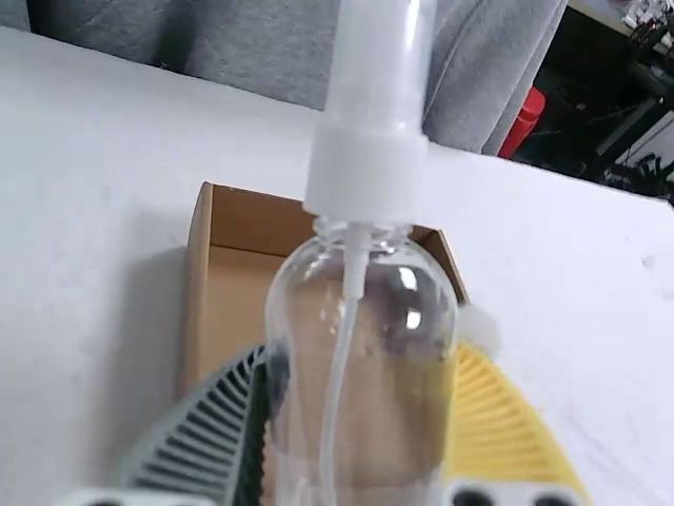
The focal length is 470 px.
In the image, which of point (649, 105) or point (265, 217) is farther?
point (649, 105)

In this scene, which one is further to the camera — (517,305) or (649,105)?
(649,105)

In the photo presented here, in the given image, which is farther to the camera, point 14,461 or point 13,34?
point 13,34

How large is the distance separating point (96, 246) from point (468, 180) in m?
0.331

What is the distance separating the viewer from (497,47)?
1.372 feet

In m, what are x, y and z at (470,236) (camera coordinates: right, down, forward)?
(0.112, -0.015, 0.403)

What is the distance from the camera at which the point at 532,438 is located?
0.271 feet

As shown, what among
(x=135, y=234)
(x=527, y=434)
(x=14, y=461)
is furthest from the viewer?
(x=135, y=234)

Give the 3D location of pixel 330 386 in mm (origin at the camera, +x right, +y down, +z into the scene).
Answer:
(-2, 26, 95)

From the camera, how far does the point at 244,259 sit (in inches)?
11.35

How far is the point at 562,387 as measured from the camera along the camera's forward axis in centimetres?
33.7

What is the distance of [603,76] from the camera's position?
1625 millimetres

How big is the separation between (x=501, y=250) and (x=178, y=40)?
1.024 feet

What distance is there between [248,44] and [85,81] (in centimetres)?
12.0

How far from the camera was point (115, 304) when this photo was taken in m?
0.243

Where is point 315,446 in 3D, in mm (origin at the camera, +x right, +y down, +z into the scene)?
(-5, 40, 100)

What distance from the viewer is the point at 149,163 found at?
310 millimetres

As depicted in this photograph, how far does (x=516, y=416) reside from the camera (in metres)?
0.088

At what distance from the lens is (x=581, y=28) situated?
5.032 feet

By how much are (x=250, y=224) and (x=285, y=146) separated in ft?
0.401

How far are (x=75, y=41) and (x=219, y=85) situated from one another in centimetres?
10.9

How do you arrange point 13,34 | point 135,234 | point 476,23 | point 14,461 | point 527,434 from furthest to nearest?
point 476,23 > point 13,34 > point 135,234 > point 14,461 > point 527,434

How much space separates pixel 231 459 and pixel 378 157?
60 mm
